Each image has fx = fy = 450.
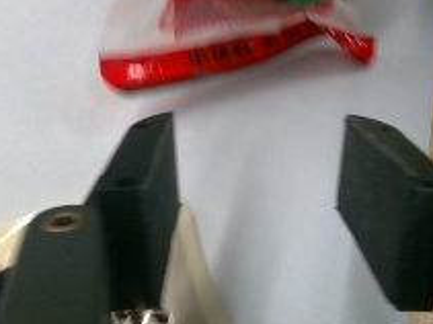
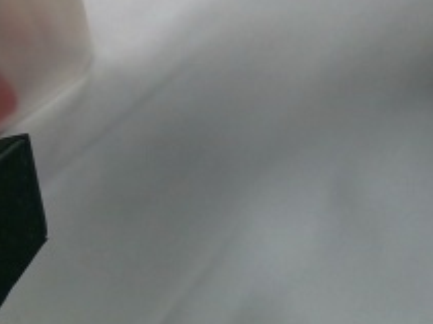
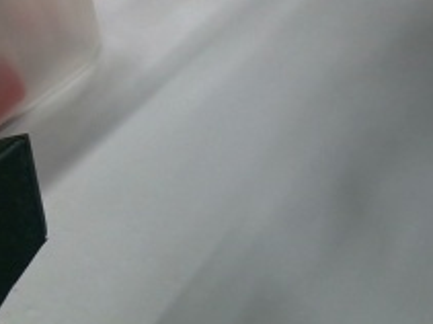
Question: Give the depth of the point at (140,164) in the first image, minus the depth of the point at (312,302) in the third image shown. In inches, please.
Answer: -1.9

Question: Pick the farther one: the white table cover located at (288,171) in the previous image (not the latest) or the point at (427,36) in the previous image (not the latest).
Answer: point at (427,36) in the previous image (not the latest)

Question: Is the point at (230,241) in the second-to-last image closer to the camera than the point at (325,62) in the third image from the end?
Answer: yes

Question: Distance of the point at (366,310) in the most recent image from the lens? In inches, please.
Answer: 5.3

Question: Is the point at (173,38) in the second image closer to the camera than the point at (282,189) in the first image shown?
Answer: no

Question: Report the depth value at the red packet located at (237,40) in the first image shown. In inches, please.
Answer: 7.2

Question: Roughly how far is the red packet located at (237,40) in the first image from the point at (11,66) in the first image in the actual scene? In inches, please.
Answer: 3.8

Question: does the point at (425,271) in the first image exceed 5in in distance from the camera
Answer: no

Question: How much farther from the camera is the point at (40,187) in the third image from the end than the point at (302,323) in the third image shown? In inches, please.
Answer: 1.1

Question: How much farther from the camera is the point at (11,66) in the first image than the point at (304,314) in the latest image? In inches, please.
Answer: 2.1

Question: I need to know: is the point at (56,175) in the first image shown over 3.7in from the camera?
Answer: yes

